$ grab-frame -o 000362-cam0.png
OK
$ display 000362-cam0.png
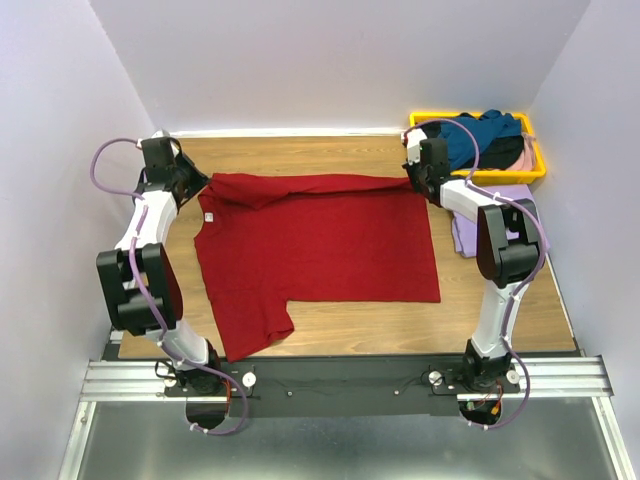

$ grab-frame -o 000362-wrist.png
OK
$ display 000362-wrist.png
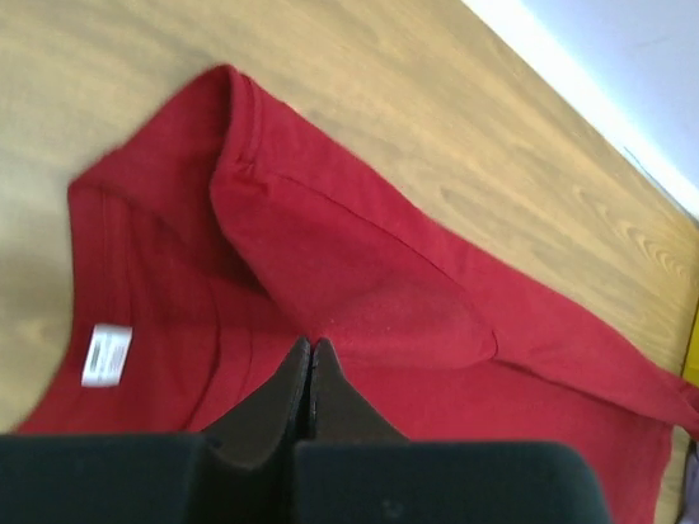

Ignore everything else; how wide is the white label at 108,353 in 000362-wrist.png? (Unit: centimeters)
Roughly 2 cm
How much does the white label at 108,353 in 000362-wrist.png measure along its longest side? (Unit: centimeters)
Roughly 3 cm
